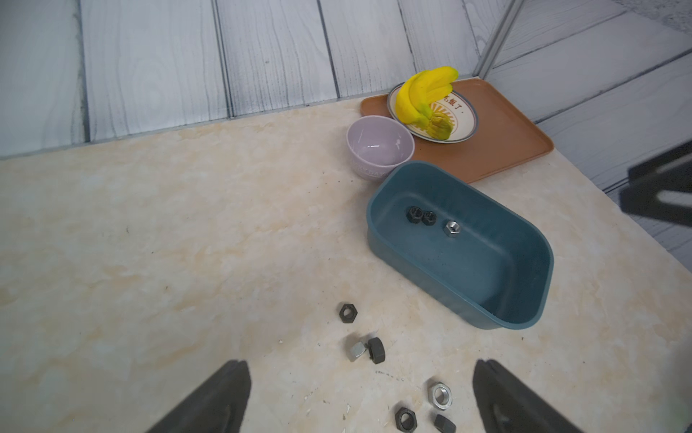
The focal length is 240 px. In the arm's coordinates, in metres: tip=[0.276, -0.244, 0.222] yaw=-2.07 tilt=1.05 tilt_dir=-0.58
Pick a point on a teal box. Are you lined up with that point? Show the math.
Teal box: pixel (487, 263)
Going straight down, the gripper lands at: (325, 385)
Offset right in the image ≈ 0.239 m
Offset up in the image ≈ 0.152 m
Image right, in the arm's axes = (cos(yaw), sin(yaw)) = (cos(-2.07), sin(-2.07)) = (-0.479, -0.878)
Image up, in the arm's axes = (-sin(yaw), cos(yaw)) = (0.878, -0.479)
Move = offset right · image right + offset up · image up = 0.239 · (-0.479, -0.878) + 0.152 · (0.878, -0.479) = (0.019, -0.283) m
New position = tip + move = (0.276, -0.244) + (0.019, -0.283) = (0.295, -0.527) m
Distance to move = √(0.019² + (-0.283)²) = 0.284 m
Lined up (within 0.02 m)? 0.284 ≥ 0.02, so no
